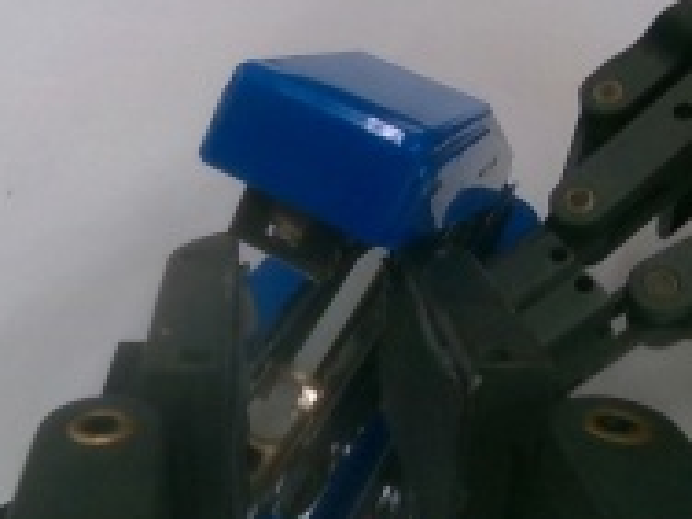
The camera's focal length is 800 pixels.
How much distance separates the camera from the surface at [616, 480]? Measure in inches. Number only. 2.6
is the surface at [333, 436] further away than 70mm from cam Yep.
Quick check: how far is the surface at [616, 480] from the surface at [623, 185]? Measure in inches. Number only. 3.4
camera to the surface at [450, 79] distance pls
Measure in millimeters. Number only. 264
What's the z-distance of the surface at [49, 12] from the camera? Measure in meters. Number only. 0.246
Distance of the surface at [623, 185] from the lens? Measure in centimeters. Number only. 14.2
